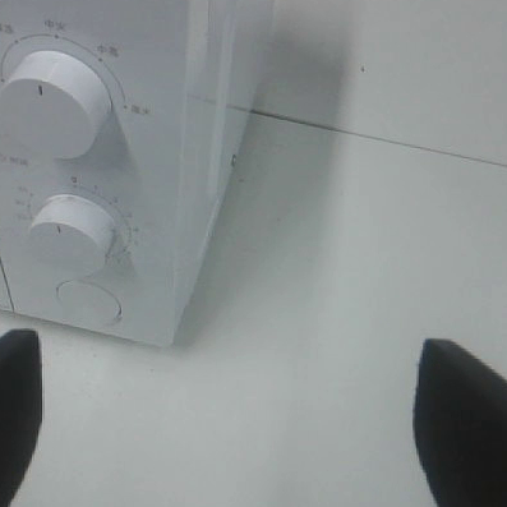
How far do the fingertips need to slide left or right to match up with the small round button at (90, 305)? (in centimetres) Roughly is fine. That's 7 cm left.
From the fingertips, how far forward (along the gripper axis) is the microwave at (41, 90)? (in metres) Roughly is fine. Roughly 0.12 m.
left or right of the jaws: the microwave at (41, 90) I'd say left.
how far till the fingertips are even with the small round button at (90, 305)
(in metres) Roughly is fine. The small round button at (90, 305) is 0.19 m ahead.
